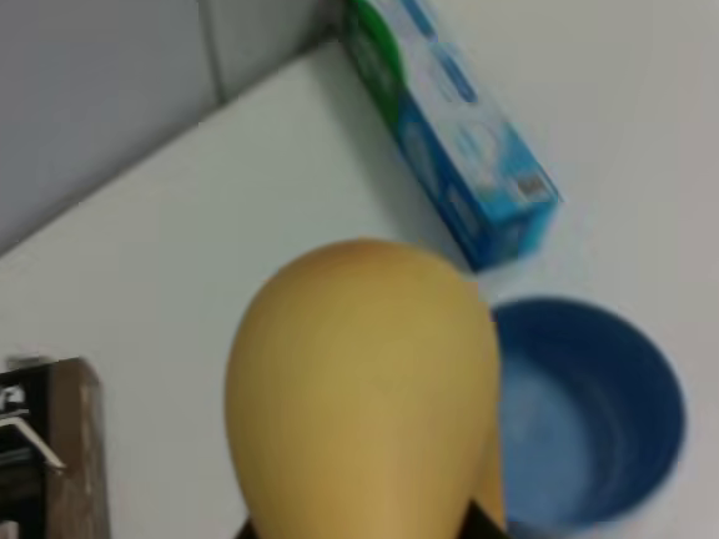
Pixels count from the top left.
What's the camera's distance to point 21,318? Report lengths in mm. A rough figure will do. Leave out the unit.
=> 410
What's the camera's distance to point 358,146? Report lengths in mm. A rough figure will do. Leave out the unit.
=> 477
What's the camera's distance to point 159,97? Report lengths in mm. A rough figure will do. Leave out the unit.
=> 458
